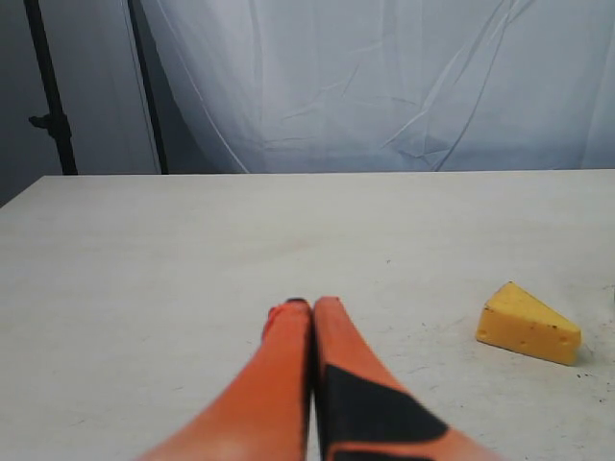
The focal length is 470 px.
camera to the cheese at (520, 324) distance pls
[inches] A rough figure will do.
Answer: About 14 inches.
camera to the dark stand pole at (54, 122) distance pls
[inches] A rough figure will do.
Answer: About 28 inches.
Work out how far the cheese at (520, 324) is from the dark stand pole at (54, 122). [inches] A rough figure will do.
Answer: About 27 inches.
